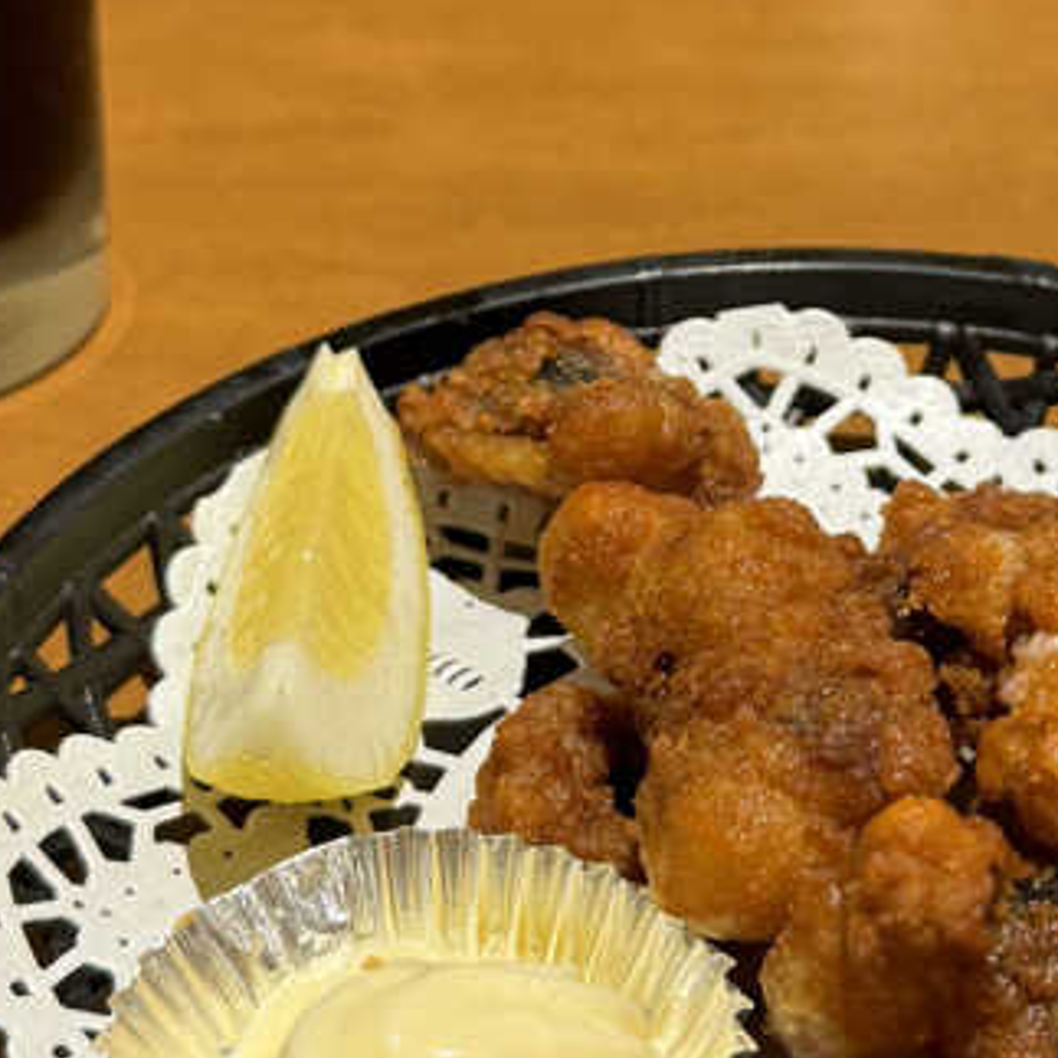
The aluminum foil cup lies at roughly 43 cm from the camera.
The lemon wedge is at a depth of 45 cm.
